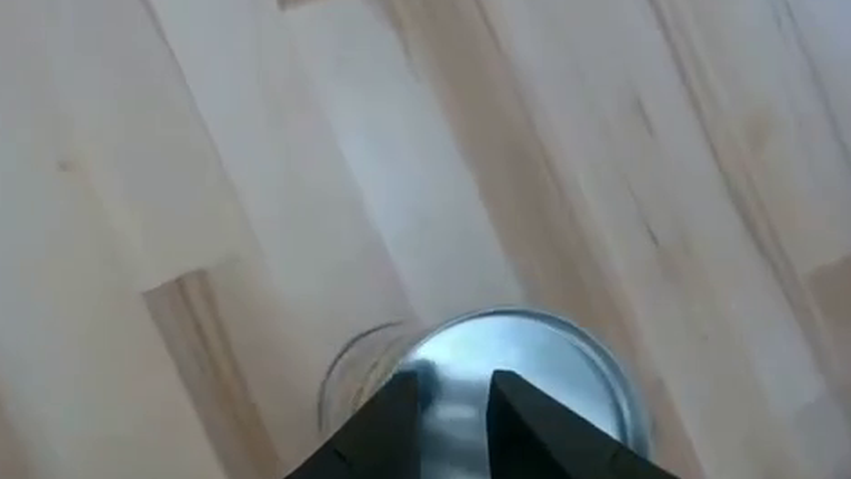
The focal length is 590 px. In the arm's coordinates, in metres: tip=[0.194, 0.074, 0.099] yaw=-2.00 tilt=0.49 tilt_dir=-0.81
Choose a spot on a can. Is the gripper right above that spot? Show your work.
Can: pixel (523, 340)
Where the gripper would land: (363, 375)
Offset right in the picture ≈ 0.020 m
Offset up in the picture ≈ 0.010 m
Picture right, in the arm's axes = (cos(yaw), sin(yaw)) = (cos(-2.00), sin(-2.00)) = (-0.416, -0.909)
Picture up, in the arm's axes = (-sin(yaw), cos(yaw)) = (0.909, -0.416)
Move = offset right * picture right + offset up * picture up = 0.020 * (-0.416, -0.909) + 0.010 * (0.909, -0.416) = (0.001, -0.022) m
New position = tip + move = (0.194, 0.074) + (0.001, -0.022) = (0.195, 0.052) m
Distance to move = sqrt(0.001^2 + (-0.022)^2) = 0.022 m
Lined up (within 0.02 m)? 0.022 >= 0.02, so no
